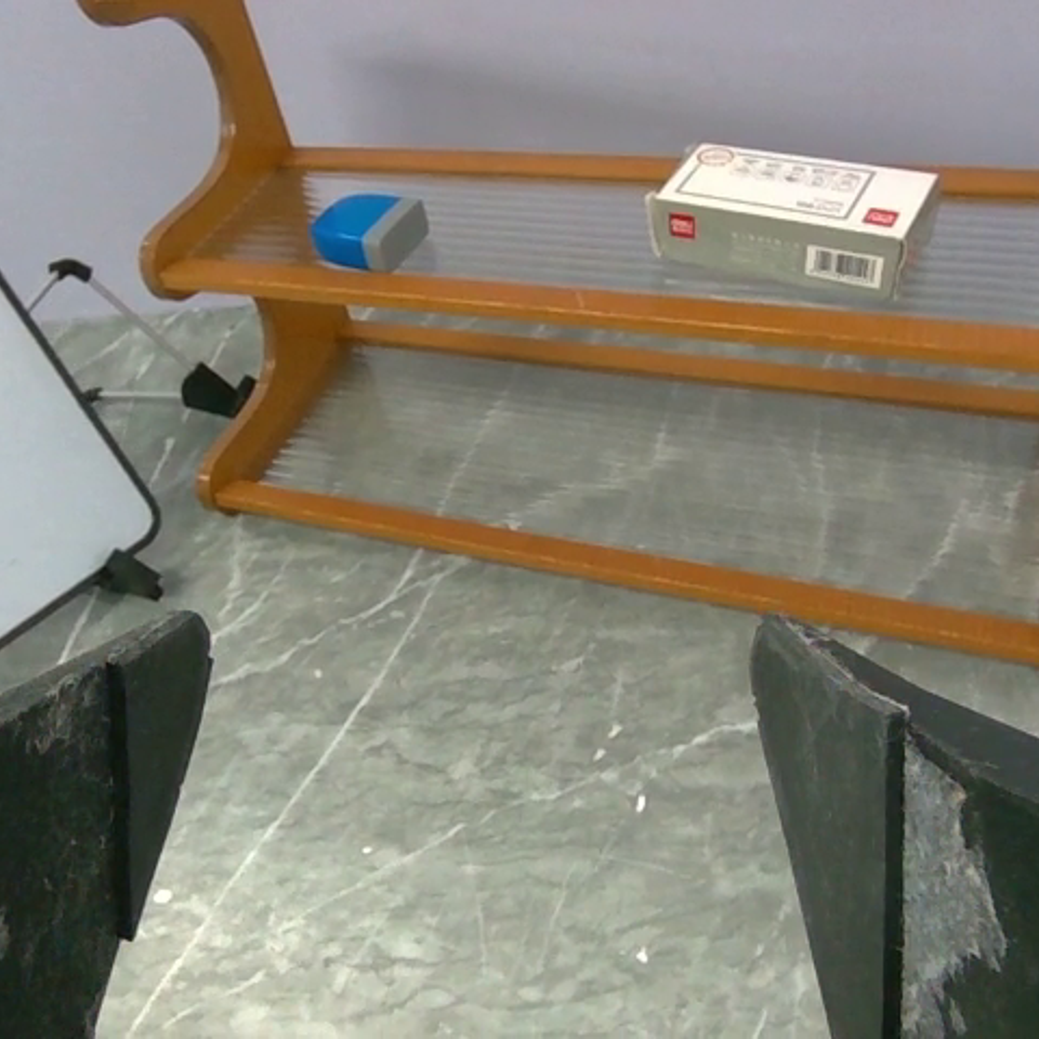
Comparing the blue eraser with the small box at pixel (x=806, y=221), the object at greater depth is the blue eraser.
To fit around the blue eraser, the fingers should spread 6 centimeters.
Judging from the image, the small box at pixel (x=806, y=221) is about 12 centimeters long.
